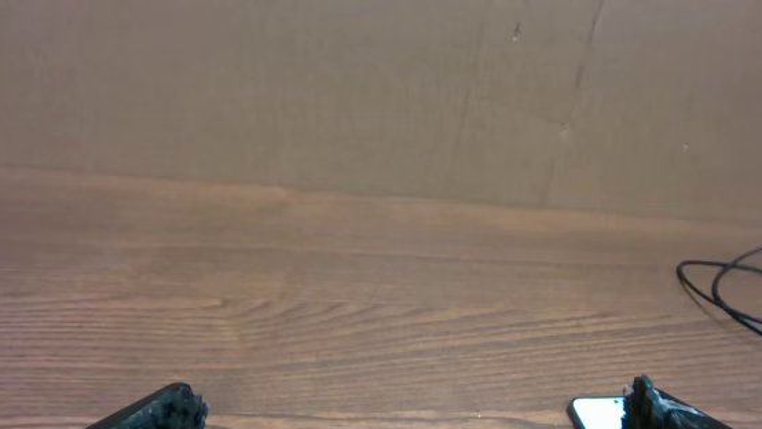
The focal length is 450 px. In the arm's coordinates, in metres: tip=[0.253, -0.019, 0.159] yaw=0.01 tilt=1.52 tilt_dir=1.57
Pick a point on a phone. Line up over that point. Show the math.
Phone: pixel (594, 411)
Spot straight below the gripper: below the picture
Gap right in the picture ~ 0.157 m
Gap up in the picture ~ 0.156 m
Picture right, in the arm's axes = (cos(yaw), sin(yaw)) = (cos(0.01), sin(0.01)) = (1.000, 0.010)
Picture up, in the arm's axes = (-sin(yaw), cos(yaw)) = (-0.010, 1.000)
Move = gap right * picture right + gap up * picture up = 0.157 * (1.000, 0.010) + 0.156 * (-0.010, 1.000) = (0.155, 0.158) m
Goal = tip + move = (0.253, -0.019) + (0.155, 0.158) = (0.408, 0.139) m
Distance to move = sqrt(0.155**2 + 0.158**2) = 0.221 m
Already lined up (within 0.02 m)? 0.221 >= 0.02, so no
